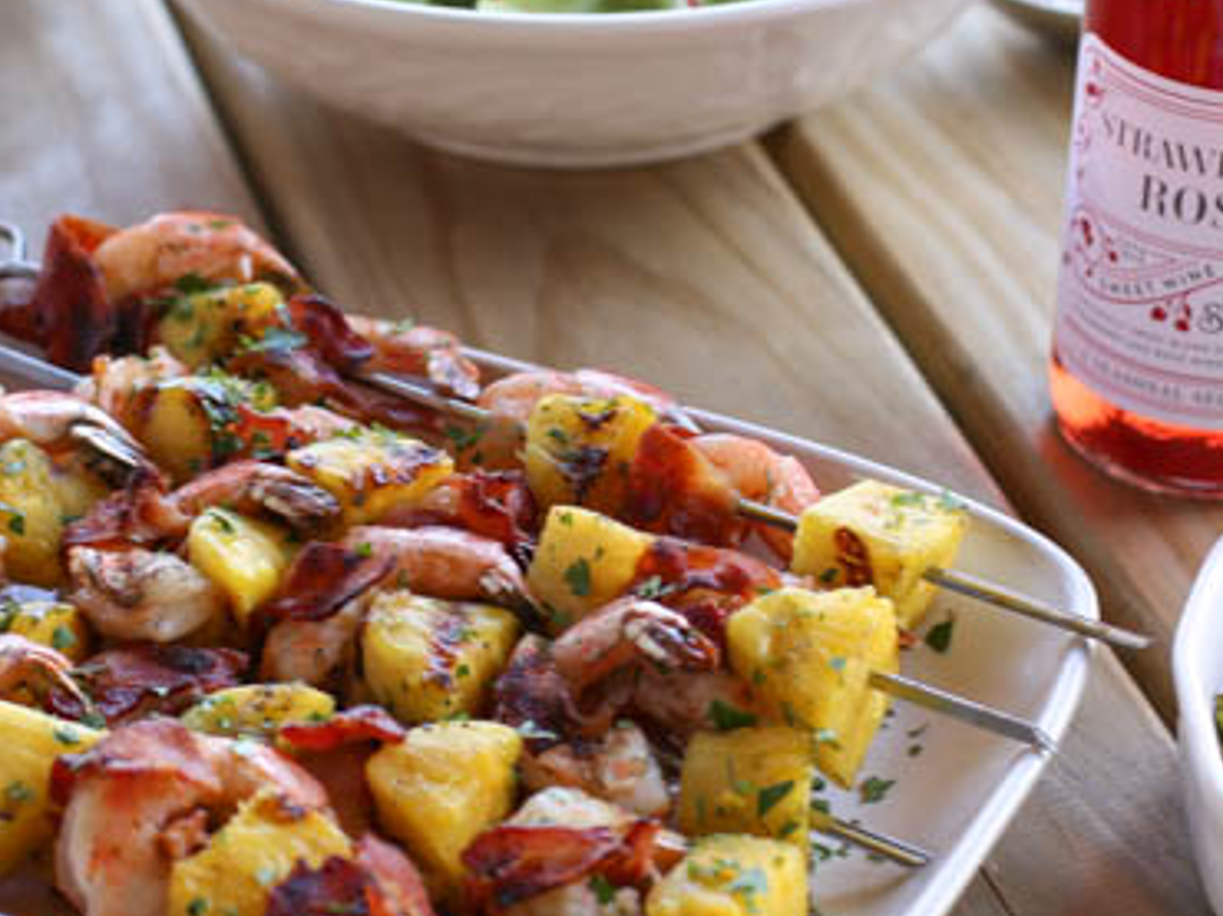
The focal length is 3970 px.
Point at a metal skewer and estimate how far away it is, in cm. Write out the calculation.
Location: (788, 520)
Endpoints: (352, 375), (1151, 646)
Size in pixels = √((1151 - 352)² + (646 - 375)²) = 844 px
Physical size ≈ 18.9 cm
Depth = focal length × physical size / size in pixels = 3970 × 18.9 / 844 = 88.9 cm
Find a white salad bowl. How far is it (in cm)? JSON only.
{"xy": [593, 51], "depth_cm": 102.1}
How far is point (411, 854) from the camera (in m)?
0.848
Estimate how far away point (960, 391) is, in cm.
103.4
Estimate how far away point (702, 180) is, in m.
1.114
